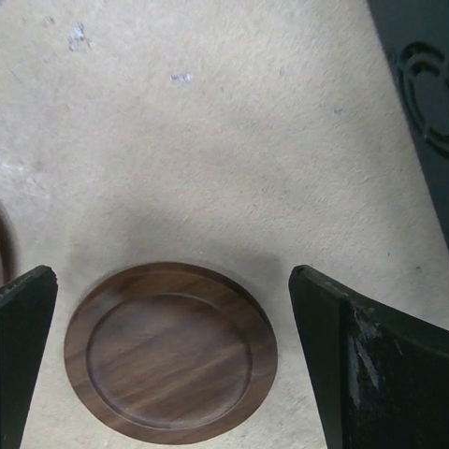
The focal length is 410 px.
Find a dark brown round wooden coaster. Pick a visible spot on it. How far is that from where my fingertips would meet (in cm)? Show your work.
Where the fingertips would meet: at (172, 272), depth ≈ 15.0 cm
Dark brown round wooden coaster: at (170, 343), depth ≈ 17.1 cm
Forward = object depth - fingertip depth = 17.1 - 15.0 = 2.1 cm
Right of the fingertips ≈ -0.1 cm
Down from the fingertips ≈ 3.2 cm
Straight-line distance = √(forward² + right² + down²) = √(2.1² + (-0.1)² + 3.2²) = 3.8 cm
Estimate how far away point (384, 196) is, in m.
0.15
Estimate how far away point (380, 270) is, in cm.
16.0
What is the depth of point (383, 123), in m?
0.14
